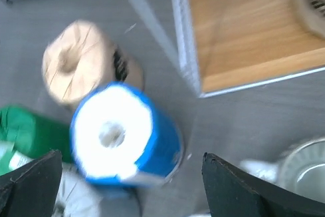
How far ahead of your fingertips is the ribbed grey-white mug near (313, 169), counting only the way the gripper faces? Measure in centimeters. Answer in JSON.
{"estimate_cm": 6.4}
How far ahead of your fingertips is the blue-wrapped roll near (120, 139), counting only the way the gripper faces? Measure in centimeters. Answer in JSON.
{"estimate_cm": 8.8}
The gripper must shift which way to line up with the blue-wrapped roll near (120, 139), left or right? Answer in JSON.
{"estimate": "left"}
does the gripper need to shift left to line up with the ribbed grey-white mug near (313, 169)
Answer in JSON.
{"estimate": false}
